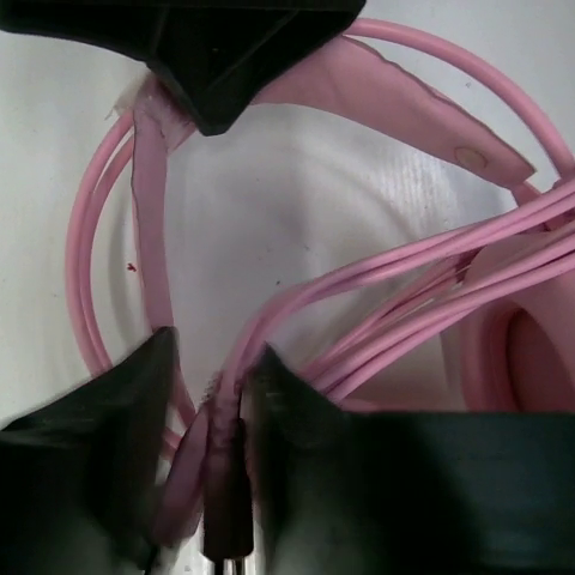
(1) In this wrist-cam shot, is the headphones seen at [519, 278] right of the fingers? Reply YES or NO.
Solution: YES
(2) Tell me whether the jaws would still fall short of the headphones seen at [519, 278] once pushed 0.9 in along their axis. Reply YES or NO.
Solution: NO
